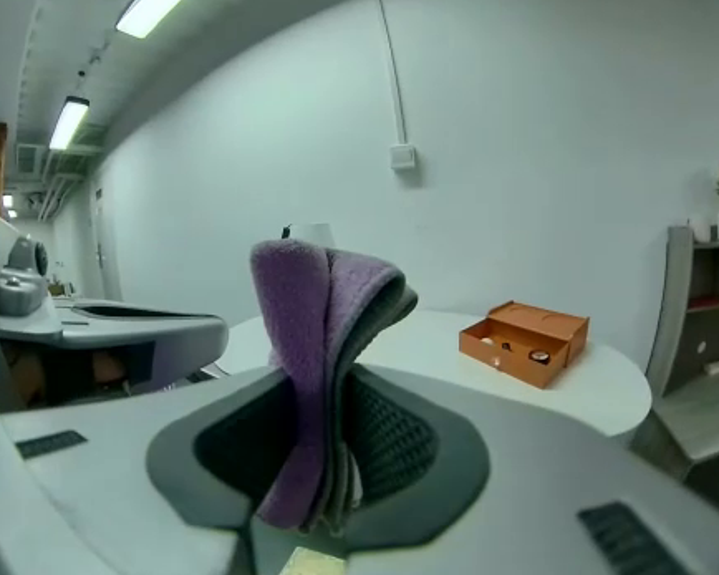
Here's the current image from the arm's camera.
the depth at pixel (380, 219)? around 0.939 meters
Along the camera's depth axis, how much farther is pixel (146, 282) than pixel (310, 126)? around 0.878 meters
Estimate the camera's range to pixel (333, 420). around 0.099 meters
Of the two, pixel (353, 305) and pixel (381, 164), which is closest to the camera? pixel (353, 305)
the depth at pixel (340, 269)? around 0.102 meters
